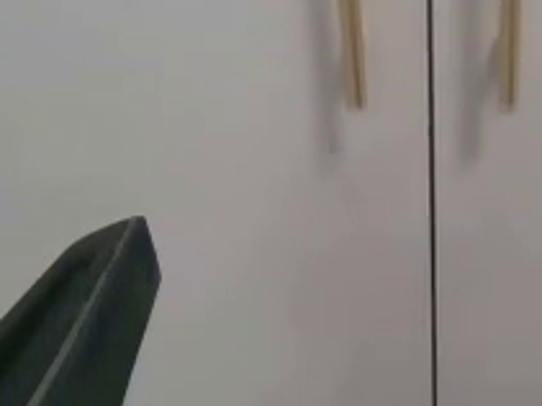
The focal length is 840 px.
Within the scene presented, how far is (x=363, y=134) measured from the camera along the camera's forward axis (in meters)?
0.474

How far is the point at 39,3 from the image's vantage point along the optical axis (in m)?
0.459

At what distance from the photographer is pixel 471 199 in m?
0.486

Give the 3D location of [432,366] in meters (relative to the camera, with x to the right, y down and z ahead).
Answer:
(0.110, 0.113, 0.558)

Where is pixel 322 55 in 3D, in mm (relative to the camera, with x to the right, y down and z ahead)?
(28, -78, 453)

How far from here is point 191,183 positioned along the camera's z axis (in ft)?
1.655

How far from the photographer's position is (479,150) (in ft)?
1.541

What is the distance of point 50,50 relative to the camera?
1.549 ft

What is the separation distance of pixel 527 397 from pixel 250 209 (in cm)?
24.1

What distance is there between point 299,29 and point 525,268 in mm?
203

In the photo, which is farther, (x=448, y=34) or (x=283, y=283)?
(x=283, y=283)

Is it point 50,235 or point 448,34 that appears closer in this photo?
point 448,34

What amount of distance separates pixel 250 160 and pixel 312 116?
0.151 feet

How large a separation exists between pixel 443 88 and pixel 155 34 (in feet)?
0.508

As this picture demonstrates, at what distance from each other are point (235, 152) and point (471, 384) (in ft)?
0.765

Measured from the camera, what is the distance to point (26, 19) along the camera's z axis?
46.4cm

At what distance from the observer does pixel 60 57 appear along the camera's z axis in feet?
1.552

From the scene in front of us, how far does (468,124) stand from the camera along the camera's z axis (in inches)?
18.20

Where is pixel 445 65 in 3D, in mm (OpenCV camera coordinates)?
(94, -73, 447)

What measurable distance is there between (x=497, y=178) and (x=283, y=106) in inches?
5.10
